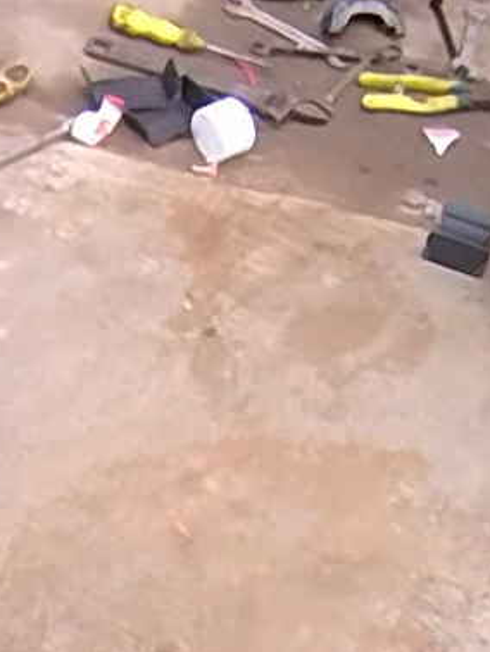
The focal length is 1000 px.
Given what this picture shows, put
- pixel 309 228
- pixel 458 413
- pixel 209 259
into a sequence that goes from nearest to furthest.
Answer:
pixel 458 413 < pixel 209 259 < pixel 309 228

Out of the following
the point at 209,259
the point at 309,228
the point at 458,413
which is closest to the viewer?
the point at 458,413

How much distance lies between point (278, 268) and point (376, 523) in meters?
0.28

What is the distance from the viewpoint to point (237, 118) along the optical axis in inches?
40.53

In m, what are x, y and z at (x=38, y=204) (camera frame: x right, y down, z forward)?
(-0.191, -0.113, 0.912)

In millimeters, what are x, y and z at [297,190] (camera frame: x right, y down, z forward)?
(54, -141, 1034)

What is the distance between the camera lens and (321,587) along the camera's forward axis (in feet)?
2.16

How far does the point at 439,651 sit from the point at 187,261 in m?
0.39

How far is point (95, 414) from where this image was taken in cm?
73.1

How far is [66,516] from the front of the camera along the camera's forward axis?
2.175 ft

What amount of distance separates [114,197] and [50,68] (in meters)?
0.25

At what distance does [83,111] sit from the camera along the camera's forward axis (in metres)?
1.05

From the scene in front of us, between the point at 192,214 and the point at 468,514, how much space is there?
1.268 ft

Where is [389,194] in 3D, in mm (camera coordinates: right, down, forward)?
(151, -139, 1058)

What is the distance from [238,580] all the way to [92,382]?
19.4 cm

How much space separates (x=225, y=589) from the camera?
64.5 centimetres

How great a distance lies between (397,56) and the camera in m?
1.19

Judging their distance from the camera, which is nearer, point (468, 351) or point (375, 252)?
point (468, 351)

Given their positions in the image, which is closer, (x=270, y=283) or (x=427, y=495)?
(x=427, y=495)

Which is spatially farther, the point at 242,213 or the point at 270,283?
the point at 242,213

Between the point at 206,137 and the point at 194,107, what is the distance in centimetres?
6.1

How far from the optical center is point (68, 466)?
0.69 metres

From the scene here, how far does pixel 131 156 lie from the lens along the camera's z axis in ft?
3.38
